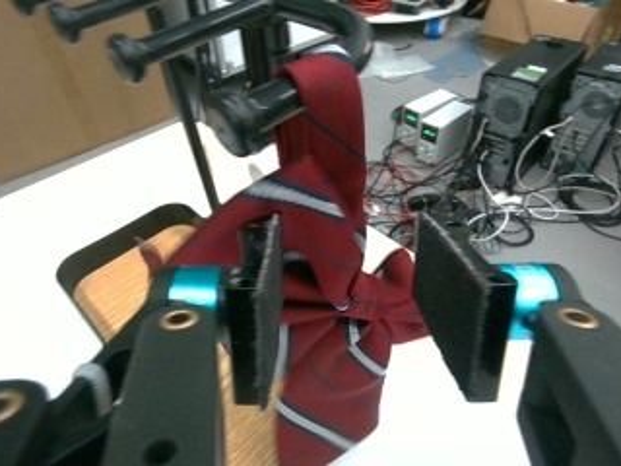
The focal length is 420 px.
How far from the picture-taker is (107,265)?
0.963 ft

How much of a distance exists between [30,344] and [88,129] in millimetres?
1610

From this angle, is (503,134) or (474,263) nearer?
(474,263)

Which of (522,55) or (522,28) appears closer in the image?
(522,55)

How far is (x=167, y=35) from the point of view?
110 millimetres

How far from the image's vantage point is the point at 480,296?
0.072 meters

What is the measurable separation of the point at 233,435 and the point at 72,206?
26.8cm

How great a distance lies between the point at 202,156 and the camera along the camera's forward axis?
24.9 cm

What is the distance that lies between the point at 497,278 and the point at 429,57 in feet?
8.152

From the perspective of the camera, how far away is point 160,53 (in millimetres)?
109

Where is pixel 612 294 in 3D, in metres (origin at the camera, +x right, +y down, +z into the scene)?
(0.773, 0.157, 1.080)

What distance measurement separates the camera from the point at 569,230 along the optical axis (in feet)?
4.118

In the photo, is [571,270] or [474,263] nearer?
[474,263]

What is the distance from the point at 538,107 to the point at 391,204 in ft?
1.654

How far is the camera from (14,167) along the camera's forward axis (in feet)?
4.995

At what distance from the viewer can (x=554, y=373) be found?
6.1 cm

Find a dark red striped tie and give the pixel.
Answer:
(323,173)

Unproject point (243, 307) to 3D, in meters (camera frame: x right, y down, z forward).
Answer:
(-0.012, 0.013, 0.073)
